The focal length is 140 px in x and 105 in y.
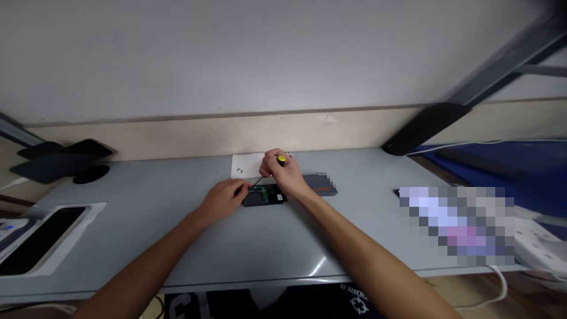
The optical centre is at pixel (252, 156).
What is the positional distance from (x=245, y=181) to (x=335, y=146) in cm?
35.5

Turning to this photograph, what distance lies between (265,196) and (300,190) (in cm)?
12.0

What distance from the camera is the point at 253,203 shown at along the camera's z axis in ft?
1.094

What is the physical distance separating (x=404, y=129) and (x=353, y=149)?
0.144 metres

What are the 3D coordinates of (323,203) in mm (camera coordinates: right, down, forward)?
(126, 110, 246)

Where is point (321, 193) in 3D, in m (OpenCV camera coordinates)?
(0.170, 0.118, 0.337)

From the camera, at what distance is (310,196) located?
9.78 inches

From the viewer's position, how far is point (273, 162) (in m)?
0.250

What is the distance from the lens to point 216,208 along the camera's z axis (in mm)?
288

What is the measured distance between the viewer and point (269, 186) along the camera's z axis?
0.368m

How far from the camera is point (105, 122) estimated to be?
1.268 ft

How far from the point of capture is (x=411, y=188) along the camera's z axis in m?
0.319

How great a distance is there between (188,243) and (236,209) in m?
0.116

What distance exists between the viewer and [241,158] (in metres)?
0.461

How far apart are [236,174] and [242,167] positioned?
36 millimetres

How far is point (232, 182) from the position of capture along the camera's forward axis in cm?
33.0

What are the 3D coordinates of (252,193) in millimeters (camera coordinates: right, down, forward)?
(0, 125, 354)

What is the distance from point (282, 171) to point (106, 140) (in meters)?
0.521
